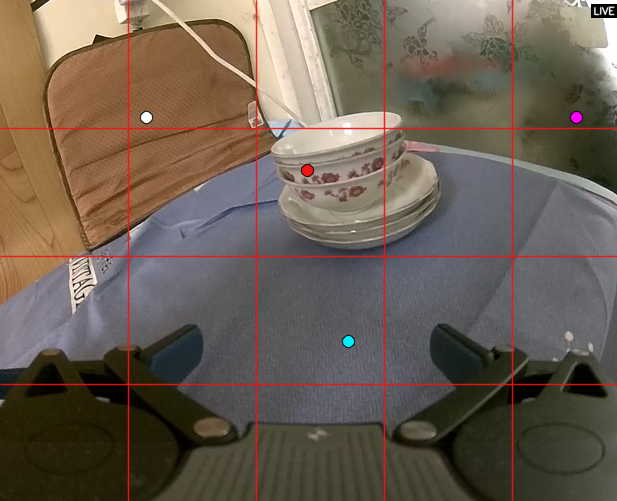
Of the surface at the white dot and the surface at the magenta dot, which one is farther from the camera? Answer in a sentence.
My answer is the surface at the white dot.
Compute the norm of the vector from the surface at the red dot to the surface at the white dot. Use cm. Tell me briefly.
Best guess: 40.5cm.
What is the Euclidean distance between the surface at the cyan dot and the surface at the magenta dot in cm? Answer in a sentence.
They're about 40.1cm apart.
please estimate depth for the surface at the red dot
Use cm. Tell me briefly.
Roughly 19.8cm from the viewpoint.
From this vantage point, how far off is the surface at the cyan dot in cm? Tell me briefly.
Looks like 16.9cm.
